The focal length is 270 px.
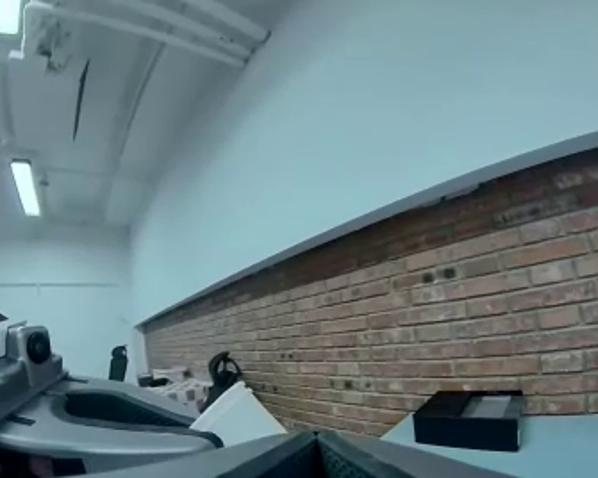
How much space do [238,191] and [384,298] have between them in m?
0.978

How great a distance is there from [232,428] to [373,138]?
0.907 m

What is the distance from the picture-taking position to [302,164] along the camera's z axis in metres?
1.113

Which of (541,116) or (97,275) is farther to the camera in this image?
(97,275)

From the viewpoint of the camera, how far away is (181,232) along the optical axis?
2.134m

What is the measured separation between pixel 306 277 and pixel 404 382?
61.3cm

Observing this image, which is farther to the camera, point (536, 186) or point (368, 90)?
point (368, 90)

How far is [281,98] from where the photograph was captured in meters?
1.304

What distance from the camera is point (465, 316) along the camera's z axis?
67.9 centimetres

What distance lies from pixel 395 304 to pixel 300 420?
0.760 m

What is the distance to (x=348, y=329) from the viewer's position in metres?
0.981

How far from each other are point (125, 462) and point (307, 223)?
98.0 centimetres

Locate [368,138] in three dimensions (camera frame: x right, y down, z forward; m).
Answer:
(0.225, -0.340, 0.880)

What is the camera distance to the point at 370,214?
0.852m

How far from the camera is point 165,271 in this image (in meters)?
2.413

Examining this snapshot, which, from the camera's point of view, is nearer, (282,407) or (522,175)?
(522,175)

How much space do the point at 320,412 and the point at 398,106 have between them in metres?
1.225

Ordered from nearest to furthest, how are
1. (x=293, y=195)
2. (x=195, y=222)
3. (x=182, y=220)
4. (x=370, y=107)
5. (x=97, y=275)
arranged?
(x=370, y=107)
(x=293, y=195)
(x=195, y=222)
(x=182, y=220)
(x=97, y=275)

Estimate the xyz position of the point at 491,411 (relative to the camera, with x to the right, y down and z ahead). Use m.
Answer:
(0.458, 0.387, 0.455)

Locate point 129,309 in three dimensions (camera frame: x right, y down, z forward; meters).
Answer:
(-2.692, 1.000, 3.786)

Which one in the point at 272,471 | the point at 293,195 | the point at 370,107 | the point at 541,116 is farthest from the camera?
the point at 293,195

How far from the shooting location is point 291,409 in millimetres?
1146

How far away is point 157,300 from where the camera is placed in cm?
255.7
